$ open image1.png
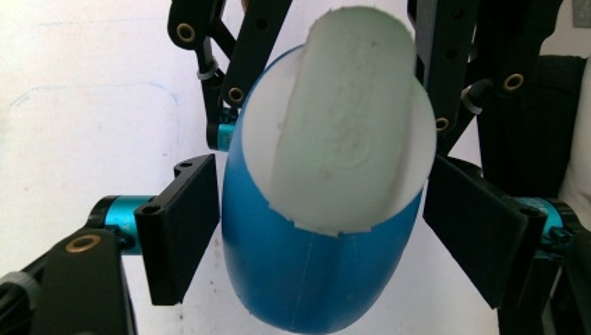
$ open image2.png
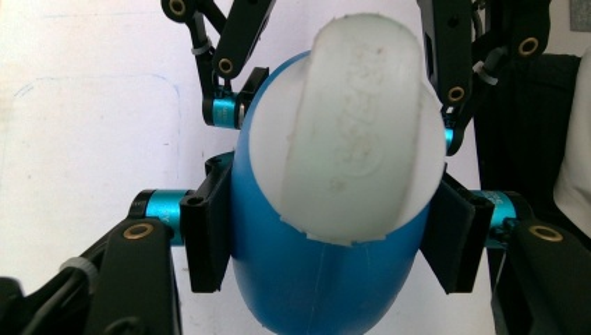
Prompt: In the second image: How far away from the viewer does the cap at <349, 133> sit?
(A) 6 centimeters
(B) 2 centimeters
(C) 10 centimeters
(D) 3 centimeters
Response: A

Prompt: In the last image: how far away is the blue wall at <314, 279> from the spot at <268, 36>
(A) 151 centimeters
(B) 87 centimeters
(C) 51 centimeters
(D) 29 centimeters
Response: D

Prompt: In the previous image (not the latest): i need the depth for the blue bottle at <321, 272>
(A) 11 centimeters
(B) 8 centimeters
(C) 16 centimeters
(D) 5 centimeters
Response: B

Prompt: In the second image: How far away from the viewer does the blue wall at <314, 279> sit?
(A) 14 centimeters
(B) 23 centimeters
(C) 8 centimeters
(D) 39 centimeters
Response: C

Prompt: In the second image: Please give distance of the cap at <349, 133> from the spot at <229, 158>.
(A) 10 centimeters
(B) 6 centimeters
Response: B

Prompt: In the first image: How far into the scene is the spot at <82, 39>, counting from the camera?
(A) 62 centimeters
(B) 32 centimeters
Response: B

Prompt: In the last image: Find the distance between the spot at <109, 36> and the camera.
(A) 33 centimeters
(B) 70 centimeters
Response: A

